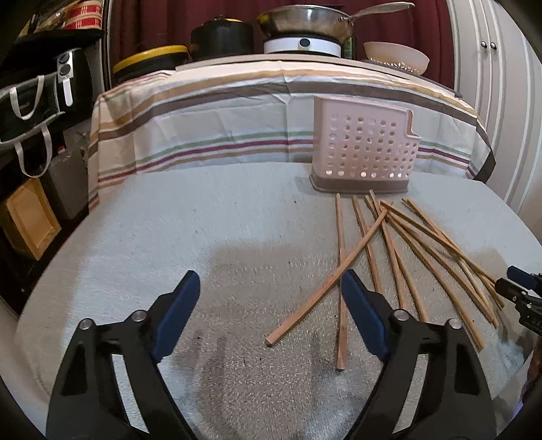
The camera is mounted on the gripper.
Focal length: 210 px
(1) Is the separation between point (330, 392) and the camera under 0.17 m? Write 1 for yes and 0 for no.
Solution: 1
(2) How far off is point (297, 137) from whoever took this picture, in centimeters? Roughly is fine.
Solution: It's roughly 47 cm from the lens.
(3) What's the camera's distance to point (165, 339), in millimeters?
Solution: Close to 64 mm.
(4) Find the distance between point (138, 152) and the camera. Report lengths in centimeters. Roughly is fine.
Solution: I'd estimate 48 cm.
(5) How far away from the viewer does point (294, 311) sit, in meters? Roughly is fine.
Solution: Roughly 0.16 m.
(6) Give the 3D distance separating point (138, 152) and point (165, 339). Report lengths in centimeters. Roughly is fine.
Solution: About 59 cm apart.
